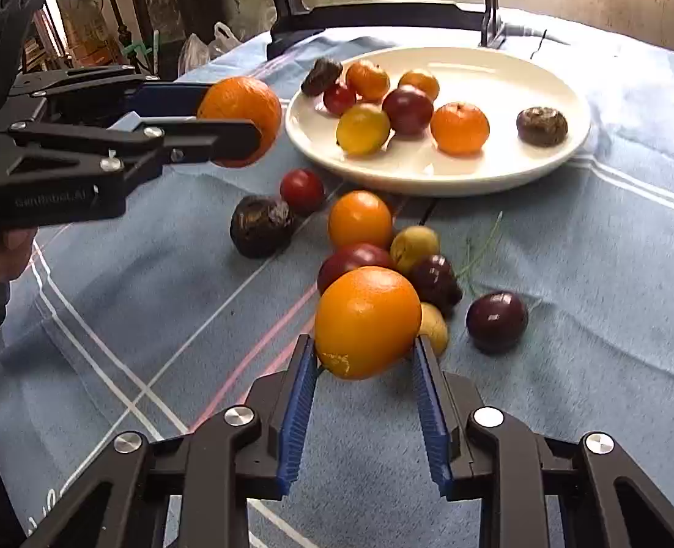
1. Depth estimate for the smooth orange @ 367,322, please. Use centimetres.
About 10.7 cm.
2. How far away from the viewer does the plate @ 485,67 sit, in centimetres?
About 32.8 cm.
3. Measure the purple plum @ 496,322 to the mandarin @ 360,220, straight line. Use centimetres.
That's roughly 8.9 cm.
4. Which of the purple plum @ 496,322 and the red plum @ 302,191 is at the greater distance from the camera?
The red plum is the farther one.
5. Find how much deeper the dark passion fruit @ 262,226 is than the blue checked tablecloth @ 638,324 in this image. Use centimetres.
by 7.7 cm
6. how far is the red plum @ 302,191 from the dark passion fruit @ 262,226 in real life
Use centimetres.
I get 3.8 cm.
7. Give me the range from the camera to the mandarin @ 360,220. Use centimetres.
Depth: 20.1 cm.
